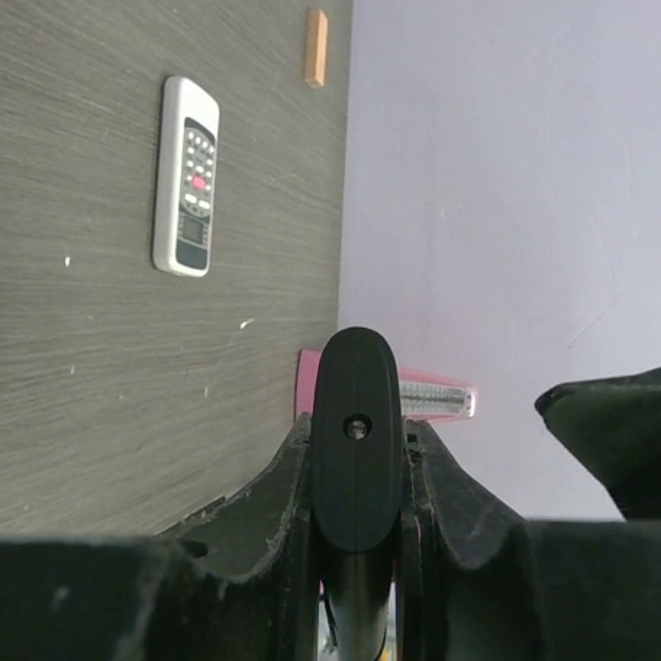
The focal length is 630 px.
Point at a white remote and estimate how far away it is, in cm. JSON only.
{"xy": [184, 176], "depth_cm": 42.6}
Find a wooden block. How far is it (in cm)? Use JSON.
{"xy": [316, 47], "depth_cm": 67.0}
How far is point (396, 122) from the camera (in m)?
0.853
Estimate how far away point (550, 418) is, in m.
0.214
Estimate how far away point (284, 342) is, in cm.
67.1
